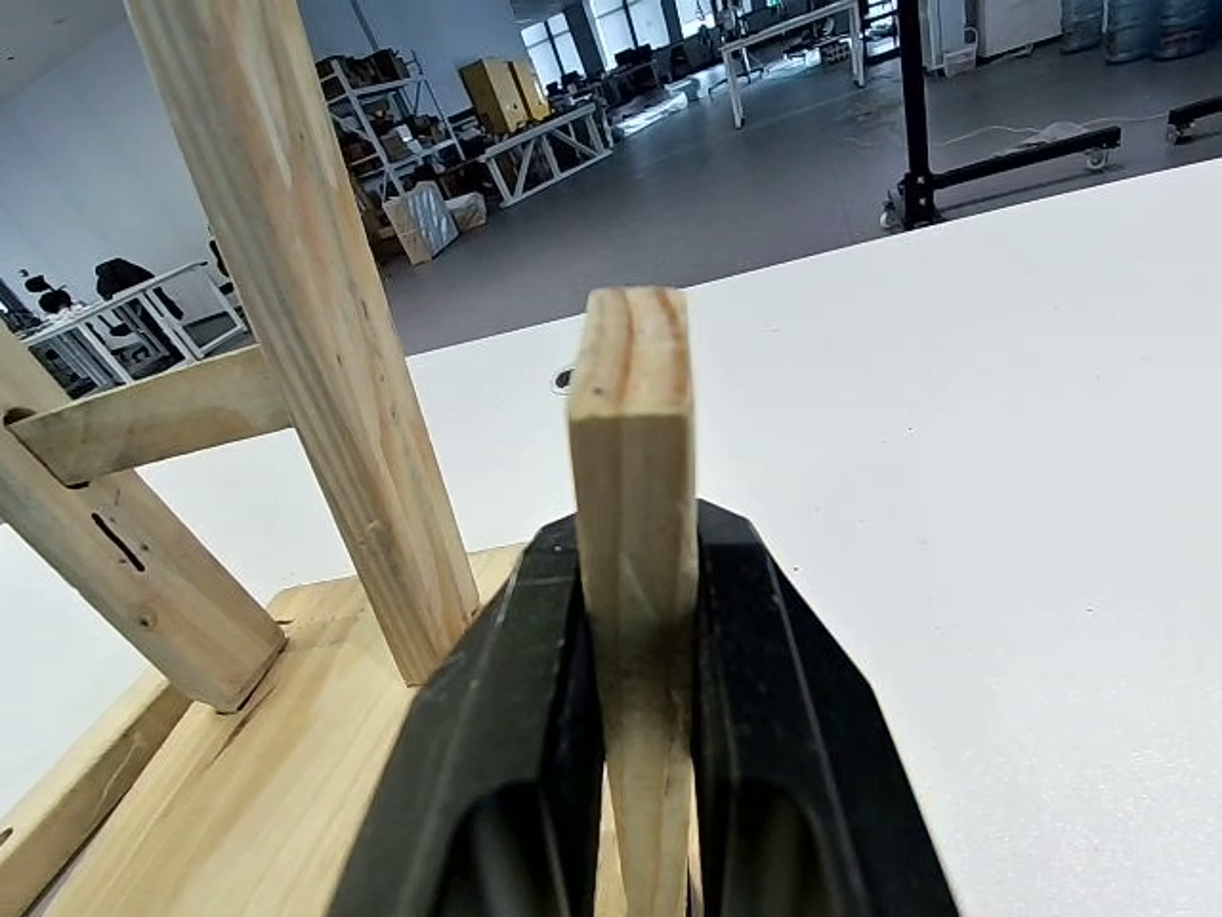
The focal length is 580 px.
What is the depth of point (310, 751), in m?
0.195
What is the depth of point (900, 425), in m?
0.263
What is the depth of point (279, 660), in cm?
23.9
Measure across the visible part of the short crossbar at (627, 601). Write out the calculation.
Real size ~ 1.2 cm
Edges: (586, 603), (695, 600)
Apparent size = sqrt((695 - 586)**2 + (603 - 600)**2) = 109 px
